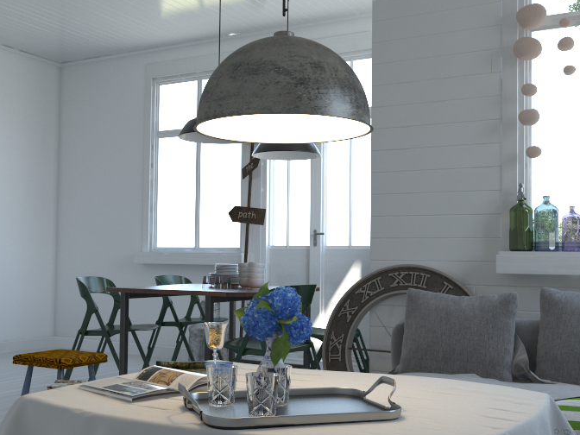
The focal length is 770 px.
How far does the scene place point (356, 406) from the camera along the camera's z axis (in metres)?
2.30

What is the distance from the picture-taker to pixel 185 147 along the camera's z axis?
8933 millimetres

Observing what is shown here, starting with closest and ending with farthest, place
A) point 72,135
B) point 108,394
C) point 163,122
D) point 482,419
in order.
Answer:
point 482,419 < point 108,394 < point 163,122 < point 72,135

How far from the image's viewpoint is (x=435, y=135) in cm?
506

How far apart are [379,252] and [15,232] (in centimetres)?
556

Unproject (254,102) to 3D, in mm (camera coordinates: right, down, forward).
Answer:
(-108, -347, 2308)

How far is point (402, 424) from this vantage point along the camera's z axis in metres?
2.09

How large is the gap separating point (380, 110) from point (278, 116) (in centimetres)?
249

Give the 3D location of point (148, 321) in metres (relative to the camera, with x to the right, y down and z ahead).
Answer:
(-1.67, 1.23, 8.97)

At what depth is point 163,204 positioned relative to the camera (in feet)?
29.6

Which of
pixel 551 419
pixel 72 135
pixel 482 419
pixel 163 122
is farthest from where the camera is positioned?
pixel 72 135

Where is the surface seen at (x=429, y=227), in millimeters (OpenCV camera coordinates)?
(902, 65, 5040)

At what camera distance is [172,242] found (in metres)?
8.94

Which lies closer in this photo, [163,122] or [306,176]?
[306,176]

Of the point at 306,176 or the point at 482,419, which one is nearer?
the point at 482,419

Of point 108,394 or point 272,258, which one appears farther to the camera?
point 272,258

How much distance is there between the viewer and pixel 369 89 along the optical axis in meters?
7.90

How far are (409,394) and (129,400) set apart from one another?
917mm

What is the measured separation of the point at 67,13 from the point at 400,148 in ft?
14.3

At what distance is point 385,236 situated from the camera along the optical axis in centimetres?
517

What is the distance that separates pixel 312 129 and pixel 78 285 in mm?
3733

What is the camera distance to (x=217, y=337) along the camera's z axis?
278 centimetres

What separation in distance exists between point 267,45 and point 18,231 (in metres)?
7.53
